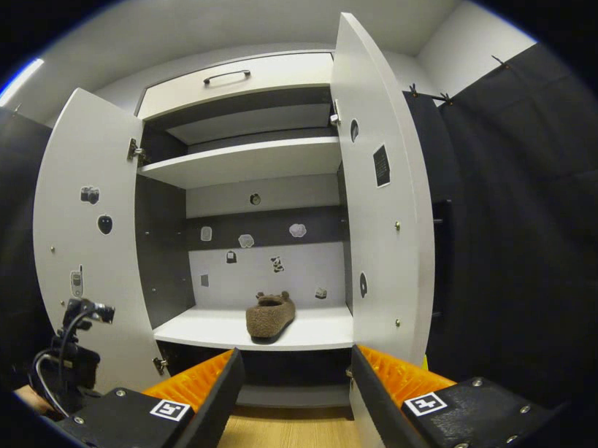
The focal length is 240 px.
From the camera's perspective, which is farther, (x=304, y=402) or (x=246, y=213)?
(x=246, y=213)

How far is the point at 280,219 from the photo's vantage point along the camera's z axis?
2.482 feet

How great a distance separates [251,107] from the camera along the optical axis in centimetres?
56.6

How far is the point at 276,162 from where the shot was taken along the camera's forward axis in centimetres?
60.1

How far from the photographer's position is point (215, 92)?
48.5 centimetres

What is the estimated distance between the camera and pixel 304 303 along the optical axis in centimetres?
73.4

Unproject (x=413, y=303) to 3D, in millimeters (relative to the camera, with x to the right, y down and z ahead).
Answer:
(97, 74, 168)

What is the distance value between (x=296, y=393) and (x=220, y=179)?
0.761 meters

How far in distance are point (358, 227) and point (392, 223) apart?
142mm

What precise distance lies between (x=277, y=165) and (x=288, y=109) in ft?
0.647

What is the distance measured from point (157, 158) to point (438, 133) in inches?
47.53

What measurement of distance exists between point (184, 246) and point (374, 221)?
0.673 m

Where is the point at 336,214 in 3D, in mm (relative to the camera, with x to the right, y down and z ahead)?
(121, -34, 748)

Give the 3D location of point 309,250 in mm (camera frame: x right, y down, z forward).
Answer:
(33, 97, 745)

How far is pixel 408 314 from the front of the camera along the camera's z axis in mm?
176

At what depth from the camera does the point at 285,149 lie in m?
0.515

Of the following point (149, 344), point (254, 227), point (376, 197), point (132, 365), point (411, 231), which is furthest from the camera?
point (254, 227)

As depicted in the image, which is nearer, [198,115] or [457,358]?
[198,115]

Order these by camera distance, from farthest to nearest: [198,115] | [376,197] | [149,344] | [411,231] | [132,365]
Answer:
[198,115] → [149,344] → [132,365] → [376,197] → [411,231]

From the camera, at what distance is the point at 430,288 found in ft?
0.527

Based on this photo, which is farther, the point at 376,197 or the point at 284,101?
the point at 284,101

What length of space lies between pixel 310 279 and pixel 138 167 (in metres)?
0.648

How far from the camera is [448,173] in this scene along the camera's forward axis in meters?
0.908
